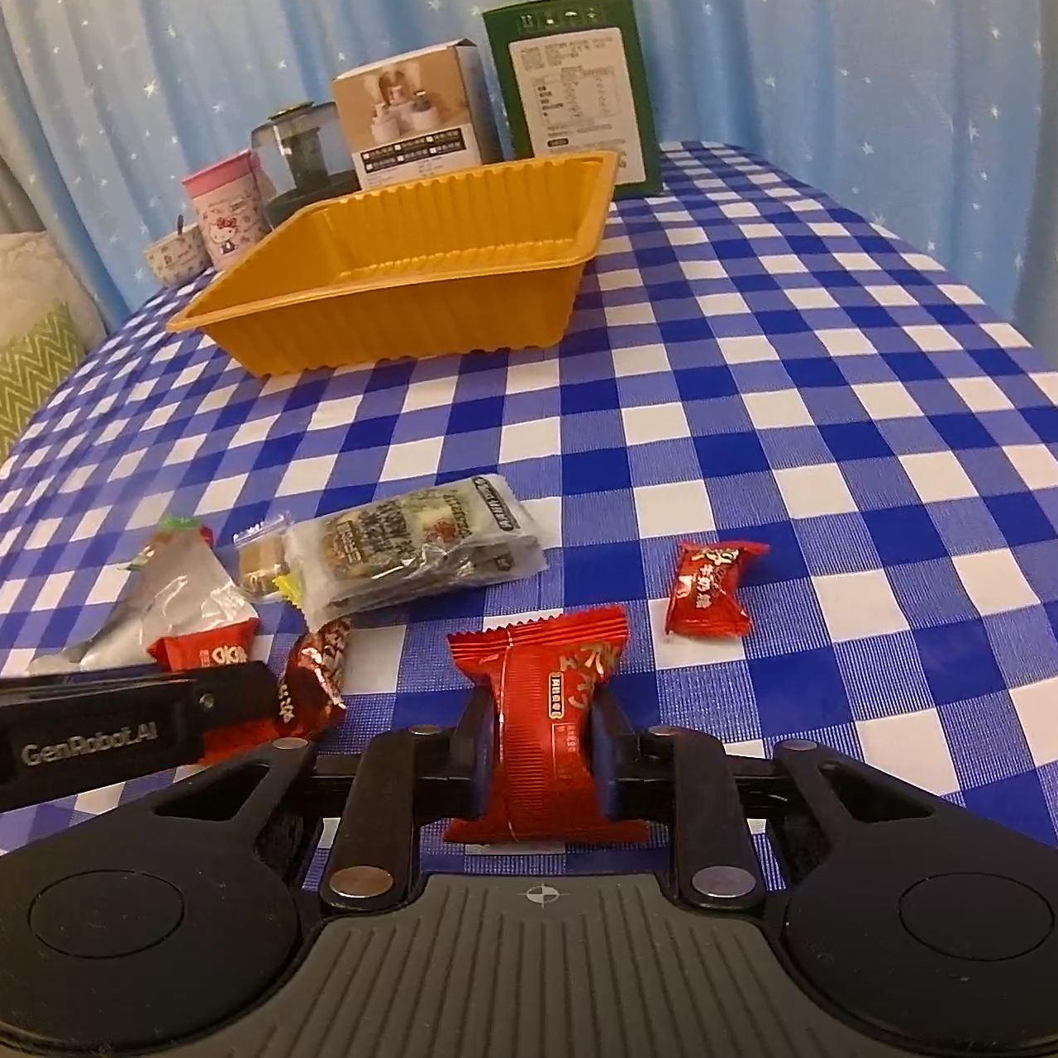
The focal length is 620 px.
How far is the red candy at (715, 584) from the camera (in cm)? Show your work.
True size ≈ 3.0 cm
Endpoints: (705, 637), (724, 542)
Apparent size = √((724 − 705)² + (637 − 542)²) = 97 px
Distance from the camera = focal length × true size ÷ apparent size = 620 × 3.0 ÷ 97 = 19.2 cm
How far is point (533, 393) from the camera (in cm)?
29.9
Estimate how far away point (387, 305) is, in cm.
30.1
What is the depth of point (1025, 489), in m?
0.196
